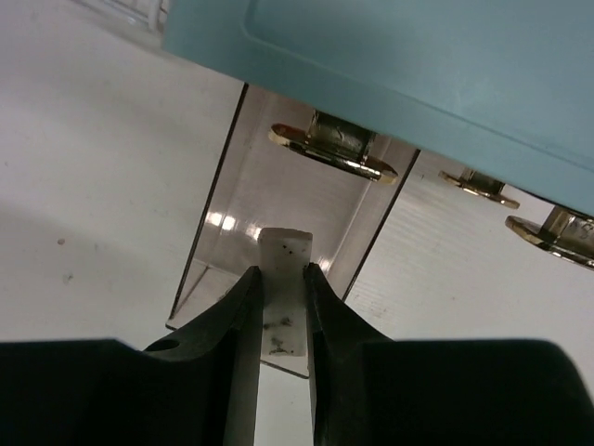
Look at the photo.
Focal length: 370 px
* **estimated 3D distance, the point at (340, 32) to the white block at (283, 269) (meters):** 0.090
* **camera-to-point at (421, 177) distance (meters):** 0.223
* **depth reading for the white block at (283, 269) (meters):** 0.141
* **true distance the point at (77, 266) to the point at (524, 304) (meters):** 0.309
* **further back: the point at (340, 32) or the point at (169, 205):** point at (169, 205)
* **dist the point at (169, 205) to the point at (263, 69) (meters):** 0.183
